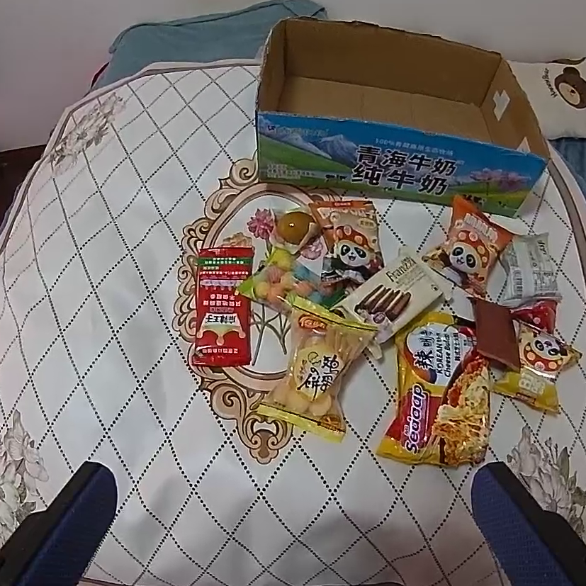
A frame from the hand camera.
- Direction check: does moving the yellow puff bag at (317,373) to the quilted bed cover at (119,296) mean going left or right in the image? Format: JSON
- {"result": "left"}
- Which way, left or right, should the red sachet be dragged across the image to reach the quilted bed cover at (119,296)? Format: JSON
- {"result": "left"}
- Answer down or up: on screen, which way is the red sachet from the yellow noodle pack? Format: JSON
- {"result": "up"}
- To be centred horizontally in the shot, must the brown bar move to the right or to the left? Format: JSON
- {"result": "left"}
